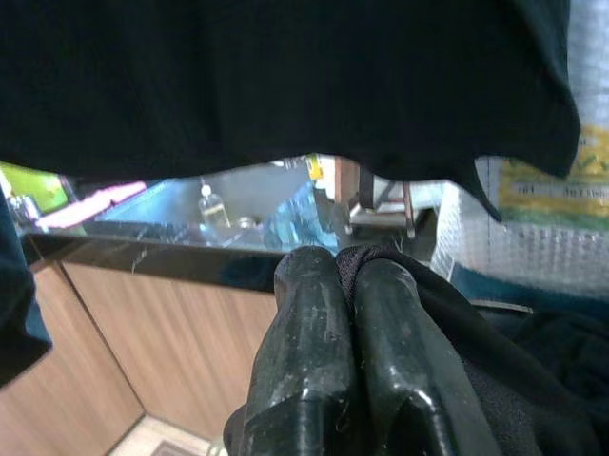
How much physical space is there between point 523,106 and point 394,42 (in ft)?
0.20

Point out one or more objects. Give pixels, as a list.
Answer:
- dark cloth [447,322]

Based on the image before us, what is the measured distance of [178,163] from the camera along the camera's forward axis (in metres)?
0.20

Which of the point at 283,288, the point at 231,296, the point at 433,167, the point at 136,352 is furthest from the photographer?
the point at 136,352

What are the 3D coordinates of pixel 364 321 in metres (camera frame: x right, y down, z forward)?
(0.010, 0.016, 0.064)

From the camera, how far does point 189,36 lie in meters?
0.15

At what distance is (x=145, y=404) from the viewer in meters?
1.03

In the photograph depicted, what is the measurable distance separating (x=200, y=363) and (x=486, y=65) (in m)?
0.87

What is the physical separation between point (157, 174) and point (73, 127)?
4.5 centimetres

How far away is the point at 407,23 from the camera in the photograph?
0.482ft

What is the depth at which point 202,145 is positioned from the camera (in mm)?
187

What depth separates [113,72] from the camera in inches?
6.04

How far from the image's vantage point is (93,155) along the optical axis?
0.621 feet

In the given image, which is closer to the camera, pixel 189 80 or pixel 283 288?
pixel 283 288

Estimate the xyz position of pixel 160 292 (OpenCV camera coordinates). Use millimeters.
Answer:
(-321, 142, 833)

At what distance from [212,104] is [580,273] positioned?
0.31 metres

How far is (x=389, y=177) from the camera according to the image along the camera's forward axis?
0.716 feet

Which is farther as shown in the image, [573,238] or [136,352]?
[136,352]
